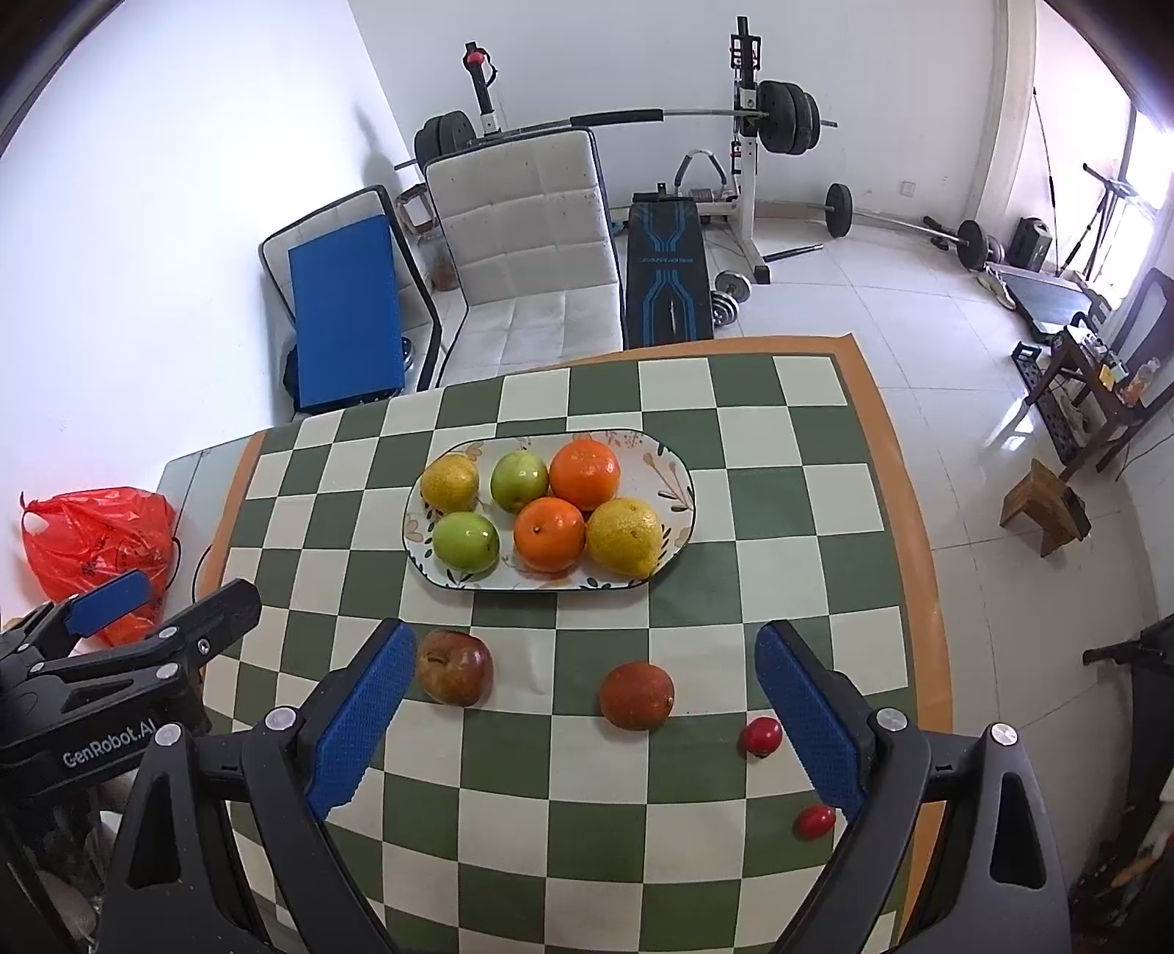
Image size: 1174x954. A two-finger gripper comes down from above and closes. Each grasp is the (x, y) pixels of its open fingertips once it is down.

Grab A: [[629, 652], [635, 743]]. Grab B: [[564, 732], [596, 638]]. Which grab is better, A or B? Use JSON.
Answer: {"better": "A", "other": "misses"}

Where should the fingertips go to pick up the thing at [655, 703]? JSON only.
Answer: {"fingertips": [[605, 734], [668, 659]]}

